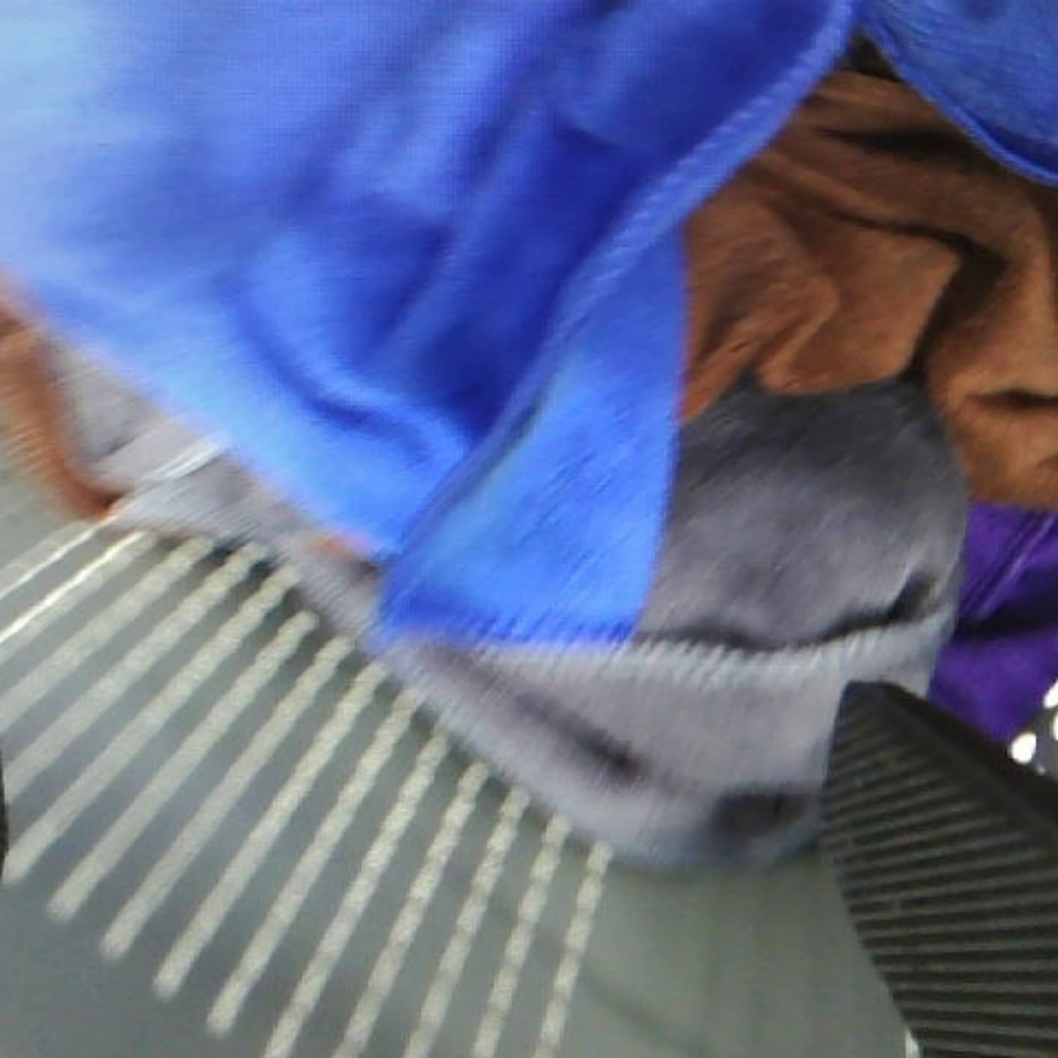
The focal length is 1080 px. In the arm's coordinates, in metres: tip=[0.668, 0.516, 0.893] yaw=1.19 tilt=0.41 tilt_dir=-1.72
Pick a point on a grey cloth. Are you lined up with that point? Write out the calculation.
Grey cloth: pixel (770, 574)
Going straight down, the gripper lands at: (574, 498)
Offset right in the picture ≈ 0.032 m
Offset up in the picture ≈ -0.017 m
Picture right, in the arm's axes = (cos(yaw), sin(yaw)) = (cos(1.19), sin(1.19)) = (0.372, 0.928)
Picture up, in the arm's axes = (-sin(yaw), cos(yaw)) = (-0.928, 0.372)
Move = offset right × picture right + offset up × picture up = 0.032 × (0.372, 0.928) + (-0.017) × (-0.928, 0.372) = (0.028, 0.023) m
Goal = tip + move = (0.668, 0.516) + (0.028, 0.023) = (0.696, 0.539) m
Distance to move = √(0.028² + 0.023²) = 0.036 m
Lined up (within 0.02 m)? 0.036 ≥ 0.02, so no
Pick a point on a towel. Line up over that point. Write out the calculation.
Towel: pixel (307, 243)
Going straight down, the gripper lands at: (574, 498)
Offset right in the picture ≈ -0.056 m
Offset up in the picture ≈ 0.034 m
Picture right, in the arm's axes = (cos(yaw), sin(yaw)) = (cos(1.19), sin(1.19)) = (0.372, 0.928)
Picture up, in the arm's axes = (-sin(yaw), cos(yaw)) = (-0.928, 0.372)
Move = offset right × picture right + offset up × picture up = -0.056 × (0.372, 0.928) + 0.034 × (-0.928, 0.372) = (-0.052, -0.039) m
Goal = tip + move = (0.668, 0.516) + (-0.052, -0.039) = (0.616, 0.477) m
Distance to move = √((-0.052)² + (-0.039)²) = 0.065 m
Lined up before the move (within 0.02 m)? 0.065 ≥ 0.02, so no
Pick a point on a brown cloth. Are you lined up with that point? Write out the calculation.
Brown cloth: pixel (858, 289)
Going straight down, the gripper lands at: (574, 498)
Offset right in the picture ≈ 0.037 m
Offset up in the picture ≈ 0.029 m
Picture right, in the arm's axes = (cos(yaw), sin(yaw)) = (cos(1.19), sin(1.19)) = (0.372, 0.928)
Picture up, in the arm's axes = (-sin(yaw), cos(yaw)) = (-0.928, 0.372)
Move = offset right × picture right + offset up × picture up = 0.037 × (0.372, 0.928) + 0.029 × (-0.928, 0.372) = (-0.013, 0.045) m
Goal = tip + move = (0.668, 0.516) + (-0.013, 0.045) = (0.655, 0.561) m
Distance to move = √((-0.013)² + 0.045²) = 0.047 m
Lined up (within 0.02 m)? 0.047 ≥ 0.02, so no
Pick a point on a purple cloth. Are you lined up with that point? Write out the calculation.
Purple cloth: pixel (1034, 598)
Going straight down, the gripper lands at: (574, 498)
Offset right in the picture ≈ 0.082 m
Offset up in the picture ≈ -0.034 m
Picture right, in the arm's axes = (cos(yaw), sin(yaw)) = (cos(1.19), sin(1.19)) = (0.372, 0.928)
Picture up, in the arm's axes = (-sin(yaw), cos(yaw)) = (-0.928, 0.372)
Move = offset right × picture right + offset up × picture up = 0.082 × (0.372, 0.928) + (-0.034) × (-0.928, 0.372) = (0.062, 0.063) m
Goal = tip + move = (0.668, 0.516) + (0.062, 0.063) = (0.730, 0.579) m
Distance to move = √(0.062² + 0.063²) = 0.088 m
Lined up (within 0.02 m)? 0.088 ≥ 0.02, so no
